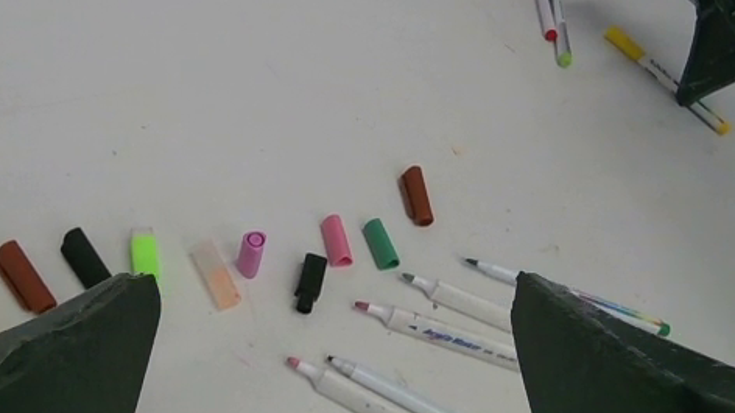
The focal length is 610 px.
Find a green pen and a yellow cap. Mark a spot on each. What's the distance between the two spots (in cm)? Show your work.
Green pen: at (564, 53), depth ≈ 53.3 cm
Yellow cap: at (615, 36), depth ≈ 57.0 cm
Offset in the image plane ≈ 6.8 cm
Depth offset = 57.0 − 53.3 = 3.7 cm
Distance = √(offset in the image plane² + depth offset²) = √(6.8² + 3.7²) = 7.7 cm
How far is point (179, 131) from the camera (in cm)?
38.7
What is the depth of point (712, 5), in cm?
47.9
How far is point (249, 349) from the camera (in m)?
0.32
